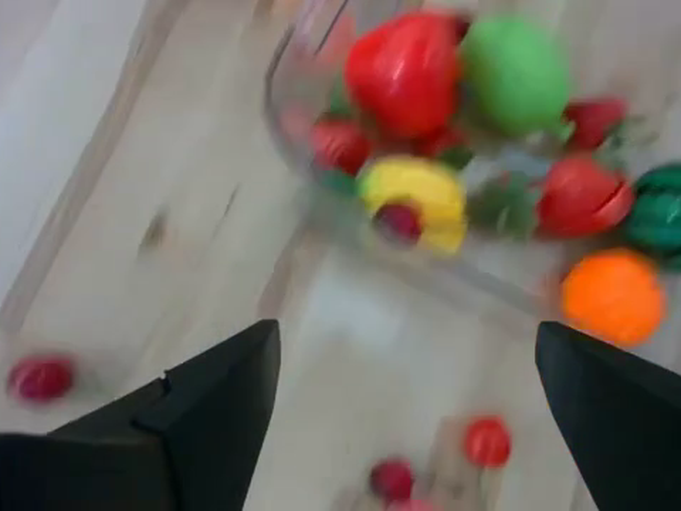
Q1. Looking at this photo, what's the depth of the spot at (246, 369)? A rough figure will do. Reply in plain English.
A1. The spot at (246, 369) sits about 3 inches away.

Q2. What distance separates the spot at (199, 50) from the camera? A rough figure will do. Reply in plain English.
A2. Close to 10 inches.

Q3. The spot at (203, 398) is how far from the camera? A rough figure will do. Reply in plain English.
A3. 3 inches or so.

